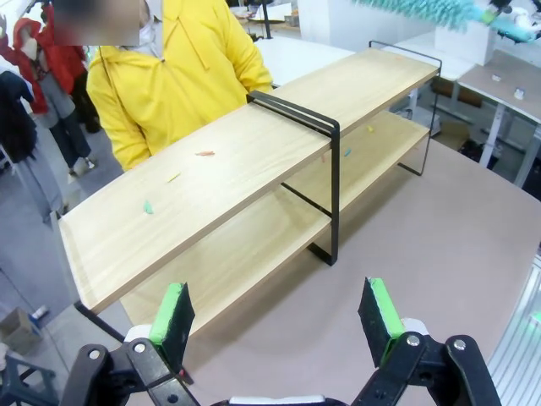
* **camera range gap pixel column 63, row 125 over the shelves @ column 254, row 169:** 1.62 meters
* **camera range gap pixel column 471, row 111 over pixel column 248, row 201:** 1.76 meters
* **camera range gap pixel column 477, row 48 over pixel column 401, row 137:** 0.74 meters
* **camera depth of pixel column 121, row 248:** 0.35 meters
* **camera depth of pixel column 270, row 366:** 0.55 meters
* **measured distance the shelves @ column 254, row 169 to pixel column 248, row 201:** 0.05 meters
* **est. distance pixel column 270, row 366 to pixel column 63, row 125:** 2.45 meters
